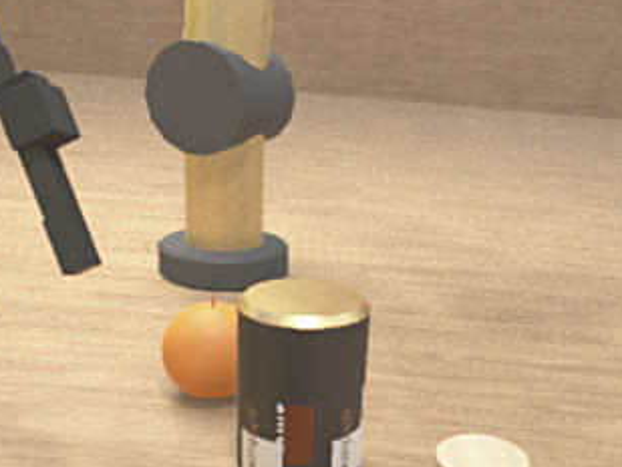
<question>Where along the depth axis is the can at (300,385), counting from the camera in millimetres? Just the number.</question>
<answer>397</answer>
<question>Check whether the distance from the camera to the surface at (264,107) is below 400 mm. (Y/N)</question>
<answer>N.</answer>
<question>What's the range from the camera to the surface at (214,341) in millimetres? Just the number.</question>
<answer>508</answer>
<question>The surface at (232,363): how much farther than the surface at (252,441) in millimetres? Just the number.</question>
<answer>92</answer>
<question>the depth at the surface at (135,119) in millimetres? Just the number.</question>
<answer>2061</answer>
<question>Tell me how far into the scene the surface at (254,337) sits, measured from the camera. Measure in millimetres. Just the number.</question>
<answer>402</answer>
